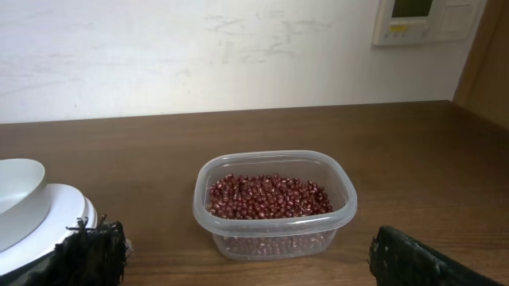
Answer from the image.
1. I need to line up with the white bowl located at (25, 202). How far sideways?
(A) right: 217 mm
(B) left: 217 mm
B
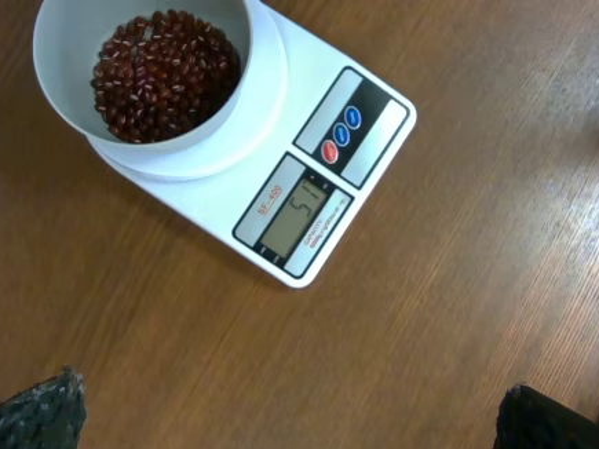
2. I need to line up with the white bowl located at (75, 25). How far sideways?
(A) left: 132 mm
(B) right: 132 mm
A
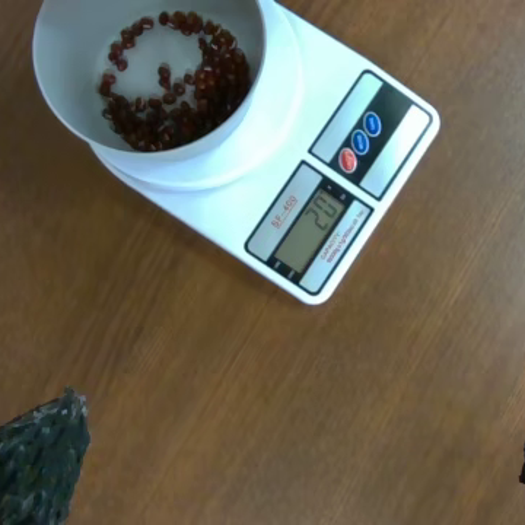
3. I need to line up with the bowl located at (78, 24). How far sideways?
(A) right: 130 mm
(B) left: 130 mm
B
